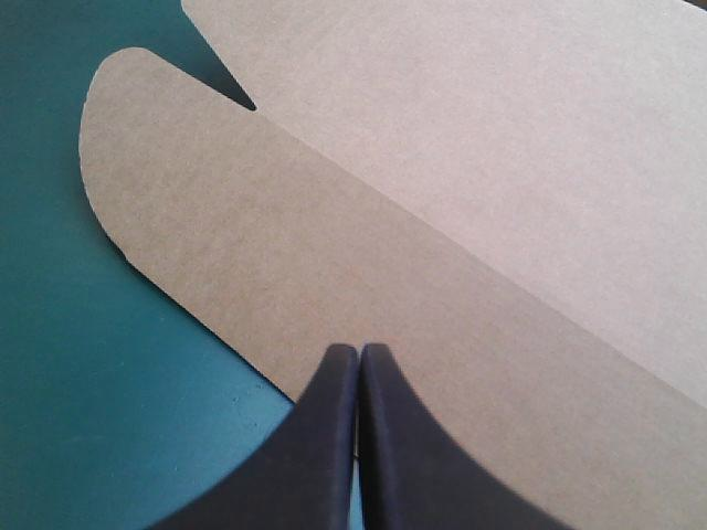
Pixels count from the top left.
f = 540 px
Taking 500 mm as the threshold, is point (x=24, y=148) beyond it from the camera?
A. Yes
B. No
B
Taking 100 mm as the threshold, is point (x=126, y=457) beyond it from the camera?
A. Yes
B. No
A
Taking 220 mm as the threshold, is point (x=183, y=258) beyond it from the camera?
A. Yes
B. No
A
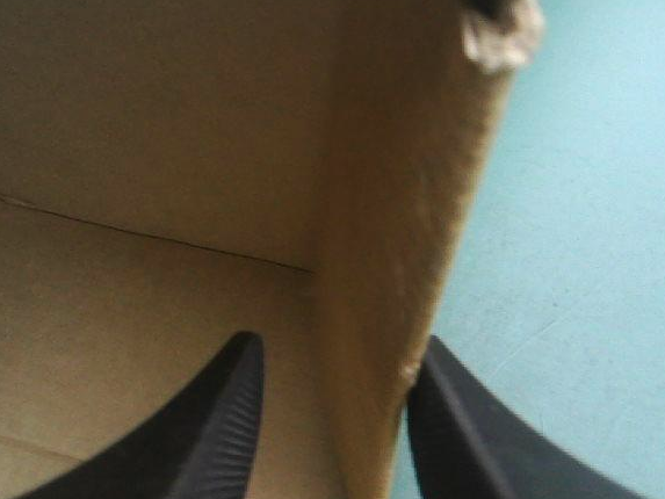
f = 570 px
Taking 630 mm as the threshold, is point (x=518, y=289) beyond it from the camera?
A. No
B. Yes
A
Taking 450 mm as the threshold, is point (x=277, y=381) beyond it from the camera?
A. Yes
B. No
B
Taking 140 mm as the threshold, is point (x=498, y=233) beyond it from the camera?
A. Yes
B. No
A
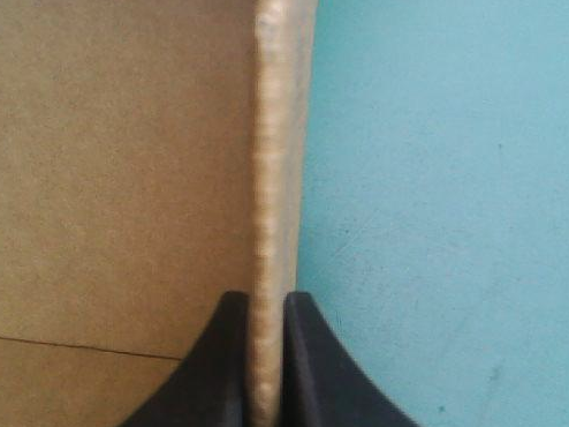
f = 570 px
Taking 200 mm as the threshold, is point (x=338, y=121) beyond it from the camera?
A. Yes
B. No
A
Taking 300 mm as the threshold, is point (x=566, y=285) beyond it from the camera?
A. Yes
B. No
A
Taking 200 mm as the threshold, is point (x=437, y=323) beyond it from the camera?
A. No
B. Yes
B
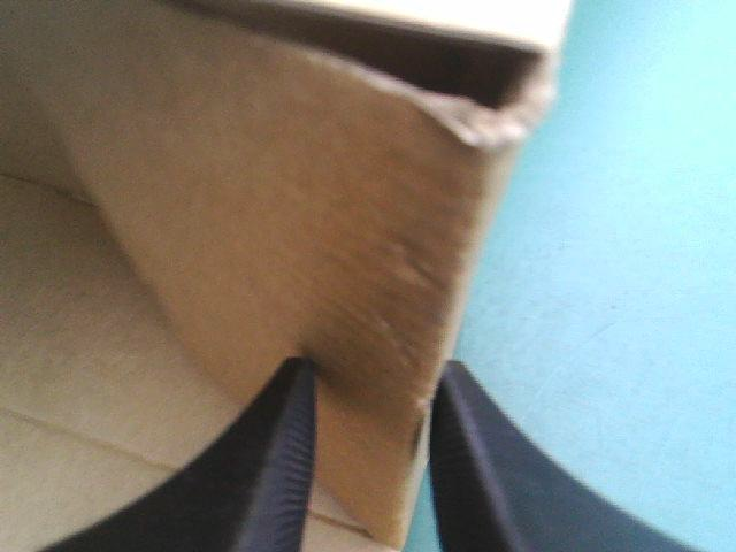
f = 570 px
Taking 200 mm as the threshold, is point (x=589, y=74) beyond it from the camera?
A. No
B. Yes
B
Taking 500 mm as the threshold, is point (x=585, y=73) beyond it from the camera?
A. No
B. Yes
A
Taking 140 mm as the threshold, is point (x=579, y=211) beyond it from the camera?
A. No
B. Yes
B
